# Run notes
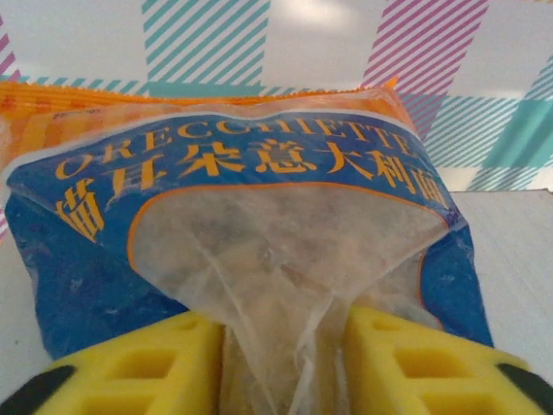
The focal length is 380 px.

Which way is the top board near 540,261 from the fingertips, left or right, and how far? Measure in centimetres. 13.3 to the right
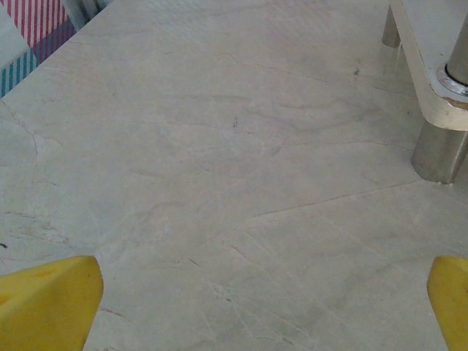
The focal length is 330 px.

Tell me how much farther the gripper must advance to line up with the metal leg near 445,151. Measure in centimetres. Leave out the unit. 8.9
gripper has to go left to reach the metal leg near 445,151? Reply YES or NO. NO
